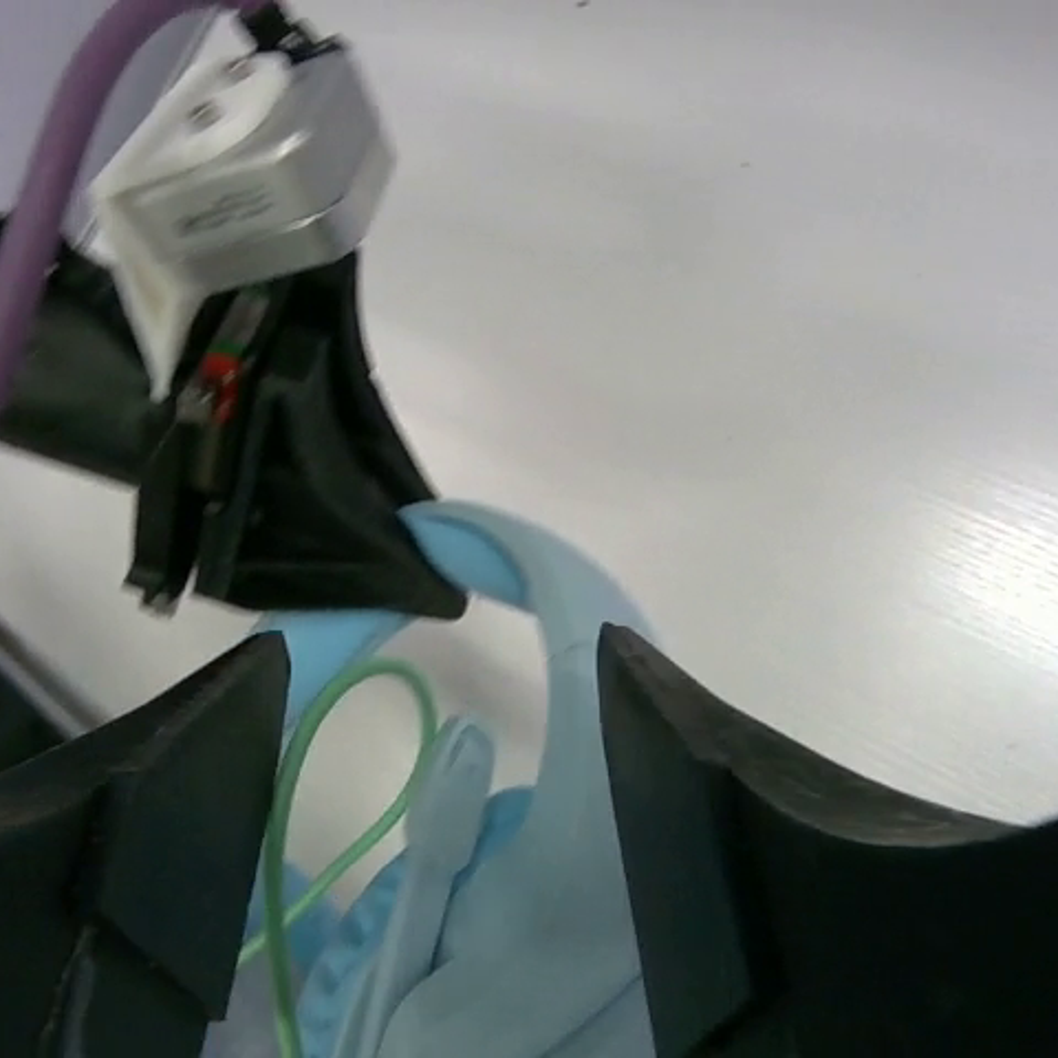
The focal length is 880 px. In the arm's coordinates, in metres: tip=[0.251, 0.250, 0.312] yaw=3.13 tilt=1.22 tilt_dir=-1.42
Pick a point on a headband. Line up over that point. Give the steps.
Headband: at (569, 596)
Where the gripper would land: (717, 753)
Offset right in the picture ≈ 0.007 m, ignoring height (the point only appears left of the landing spot because of the viewpoint)
Offset up in the picture ≈ 0.020 m
Picture right, in the arm's axes = (cos(yaw), sin(yaw)) = (cos(3.13), sin(3.13)) = (-1.000, 0.012)
Picture up, in the arm's axes = (-sin(yaw), cos(yaw)) = (-0.012, -1.000)
Move = offset right * picture right + offset up * picture up = 0.007 * (-1.000, 0.012) + 0.020 * (-0.012, -1.000) = (-0.007, -0.020) m
New position = tip + move = (0.251, 0.250) + (-0.007, -0.020) = (0.244, 0.230) m
Length of the move = sqrt((-0.007)^2 + (-0.020)^2) = 0.021 m
Lined up to begin with (within 0.02 m)? 0.021 >= 0.02, so no
